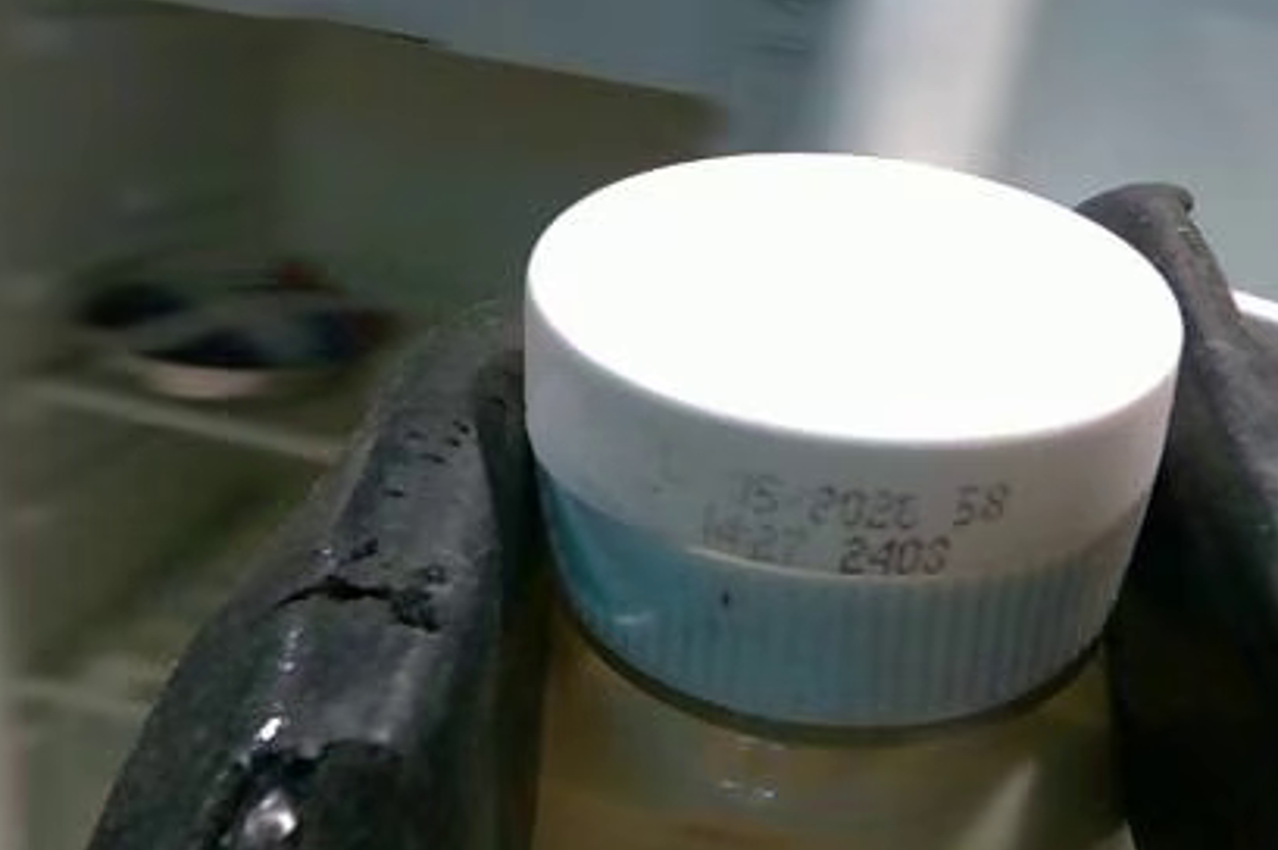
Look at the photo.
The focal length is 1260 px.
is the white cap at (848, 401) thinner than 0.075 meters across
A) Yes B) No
A) Yes
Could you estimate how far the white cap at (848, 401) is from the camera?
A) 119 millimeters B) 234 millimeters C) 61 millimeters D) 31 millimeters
C) 61 millimeters
